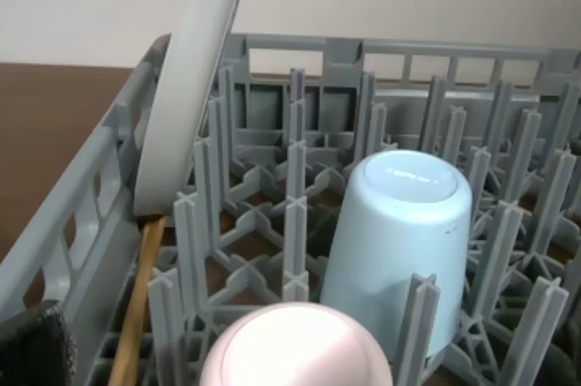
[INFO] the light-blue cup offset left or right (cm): 3.5 right
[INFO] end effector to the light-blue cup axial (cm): 12.0
